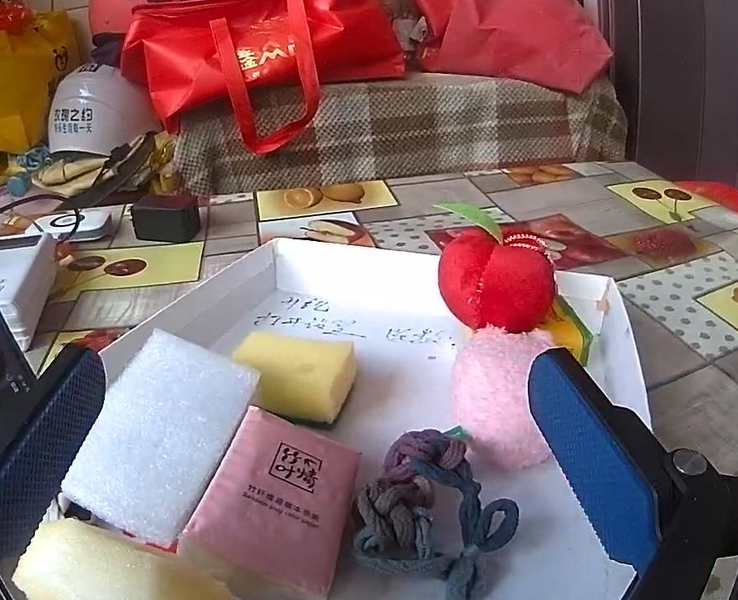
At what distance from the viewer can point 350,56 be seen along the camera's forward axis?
675mm

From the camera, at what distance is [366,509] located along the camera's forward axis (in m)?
0.173

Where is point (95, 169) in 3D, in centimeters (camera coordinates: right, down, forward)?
(-43.8, -19.9, 71.7)

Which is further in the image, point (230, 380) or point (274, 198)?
point (274, 198)

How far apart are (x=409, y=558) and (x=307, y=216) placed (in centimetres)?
42.7

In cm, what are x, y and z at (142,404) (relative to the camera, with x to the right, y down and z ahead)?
(-8.7, 4.4, 18.6)

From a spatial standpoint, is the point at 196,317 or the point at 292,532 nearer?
the point at 292,532

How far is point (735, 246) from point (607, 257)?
16.0cm

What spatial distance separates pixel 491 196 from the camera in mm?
584

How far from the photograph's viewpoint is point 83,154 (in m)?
0.725

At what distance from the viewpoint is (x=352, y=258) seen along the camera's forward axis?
353mm

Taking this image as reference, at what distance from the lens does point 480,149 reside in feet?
2.477

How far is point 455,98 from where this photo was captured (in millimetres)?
719

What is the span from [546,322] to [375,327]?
0.367 feet

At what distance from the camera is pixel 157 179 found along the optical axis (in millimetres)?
757

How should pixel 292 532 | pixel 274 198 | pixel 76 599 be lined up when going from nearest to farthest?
pixel 76 599
pixel 292 532
pixel 274 198

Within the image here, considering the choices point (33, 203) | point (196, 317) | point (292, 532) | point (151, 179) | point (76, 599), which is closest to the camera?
point (76, 599)

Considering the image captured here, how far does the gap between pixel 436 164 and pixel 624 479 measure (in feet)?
2.389

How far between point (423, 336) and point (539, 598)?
7.61 inches

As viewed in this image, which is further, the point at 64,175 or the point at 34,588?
the point at 64,175

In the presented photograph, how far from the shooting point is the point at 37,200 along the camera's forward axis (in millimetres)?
661

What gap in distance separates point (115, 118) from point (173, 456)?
738 mm

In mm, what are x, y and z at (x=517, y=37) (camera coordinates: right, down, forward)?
(234, -383, 676)
